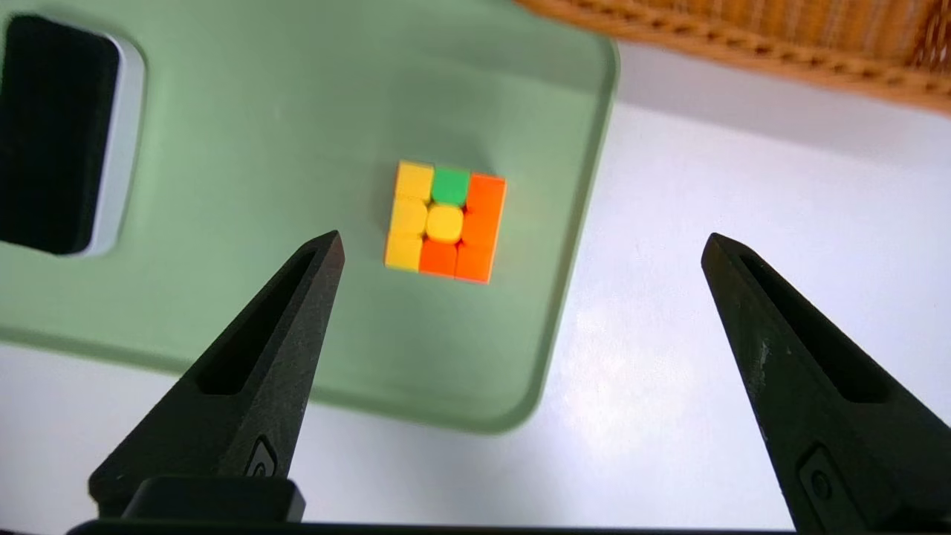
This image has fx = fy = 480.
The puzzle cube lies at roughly ten inches from the camera.
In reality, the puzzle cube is two inches wide.
